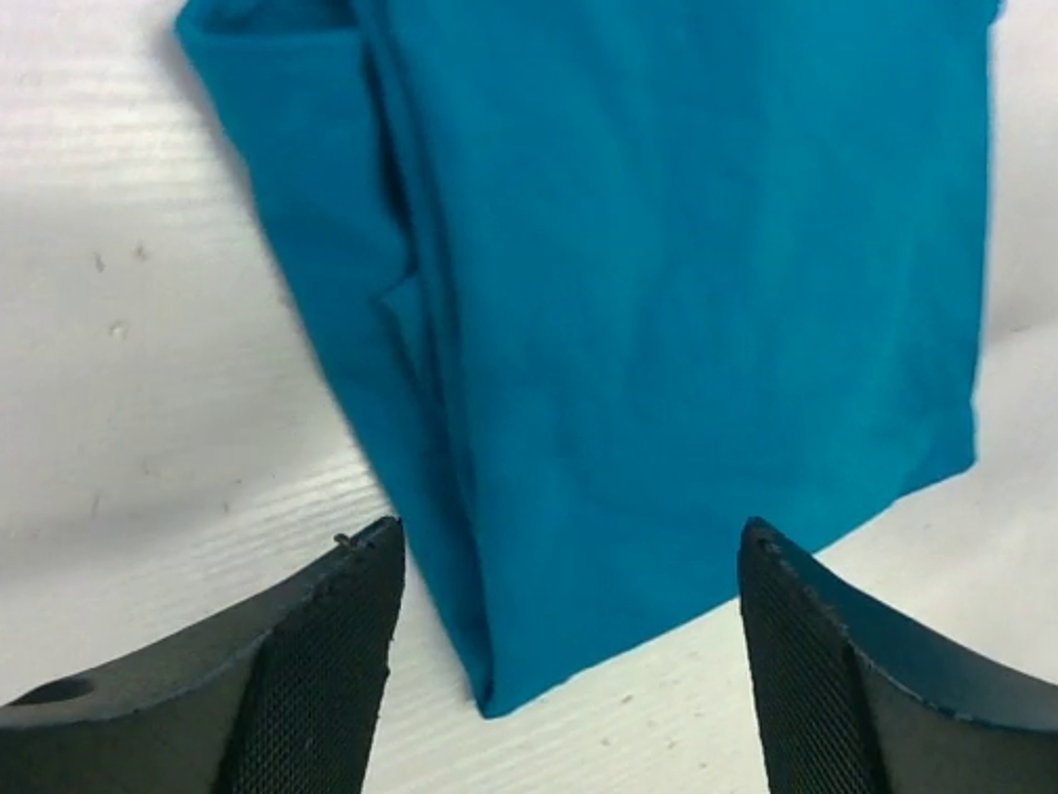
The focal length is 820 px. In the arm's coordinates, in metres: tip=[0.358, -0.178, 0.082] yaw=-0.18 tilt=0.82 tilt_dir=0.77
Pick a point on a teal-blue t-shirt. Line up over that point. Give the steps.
Teal-blue t-shirt: at (620, 200)
Going straight down, the gripper lands at: (424, 486)
Error right in the image ≈ 0.052 m
Error up in the image ≈ 0.071 m
Image right, in the arm's axes = (cos(yaw), sin(yaw)) = (cos(-0.18), sin(-0.18)) = (0.984, -0.179)
Image up, in the arm's axes = (-sin(yaw), cos(yaw)) = (0.179, 0.984)
Move = error right × image right + error up × image up = 0.052 × (0.984, -0.179) + 0.071 × (0.179, 0.984) = (0.064, 0.061) m
Goal = tip + move = (0.358, -0.178) + (0.064, 0.061) = (0.422, -0.117) m
Length of the move = √(0.064² + 0.061²) = 0.088 m
Lined up already (within 0.02 m)? 0.088 ≥ 0.02, so no
